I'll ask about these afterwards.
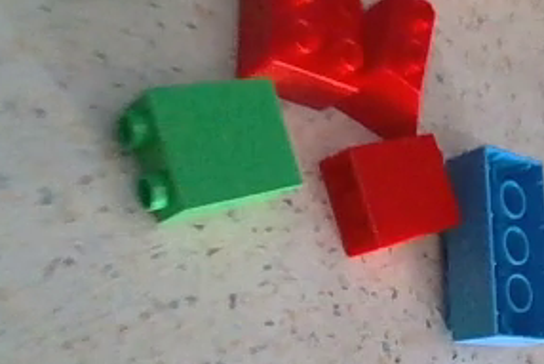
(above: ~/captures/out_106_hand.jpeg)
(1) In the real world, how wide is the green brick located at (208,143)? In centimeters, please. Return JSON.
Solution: {"result_cm": 4.1}
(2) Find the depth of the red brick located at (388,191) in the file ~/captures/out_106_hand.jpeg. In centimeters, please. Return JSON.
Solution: {"result_cm": 22.5}
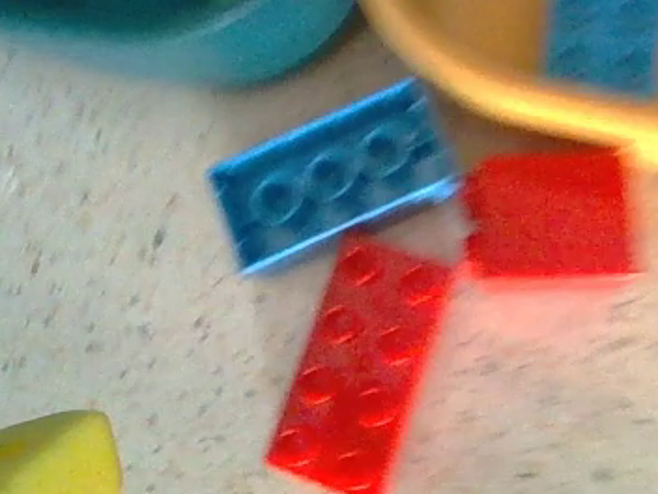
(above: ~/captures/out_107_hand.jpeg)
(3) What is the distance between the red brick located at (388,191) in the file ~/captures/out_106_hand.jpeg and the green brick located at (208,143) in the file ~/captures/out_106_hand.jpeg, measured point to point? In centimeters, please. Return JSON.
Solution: {"result_cm": 6.1}
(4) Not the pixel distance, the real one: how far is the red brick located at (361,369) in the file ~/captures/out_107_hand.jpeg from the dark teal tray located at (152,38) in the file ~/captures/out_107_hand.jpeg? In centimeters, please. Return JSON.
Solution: {"result_cm": 9.5}
